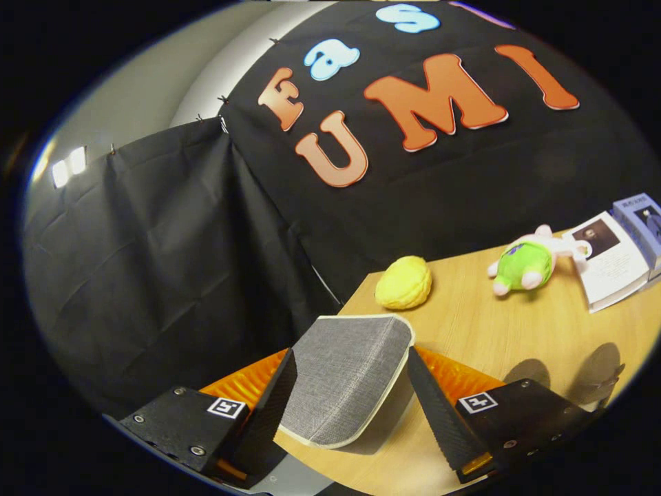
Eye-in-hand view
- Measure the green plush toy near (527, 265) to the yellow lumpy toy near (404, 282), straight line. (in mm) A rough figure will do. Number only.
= 304
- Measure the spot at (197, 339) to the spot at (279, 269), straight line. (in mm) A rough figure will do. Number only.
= 550
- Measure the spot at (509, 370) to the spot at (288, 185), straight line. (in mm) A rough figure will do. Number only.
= 1172
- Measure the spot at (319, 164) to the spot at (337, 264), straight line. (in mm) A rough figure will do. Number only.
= 568
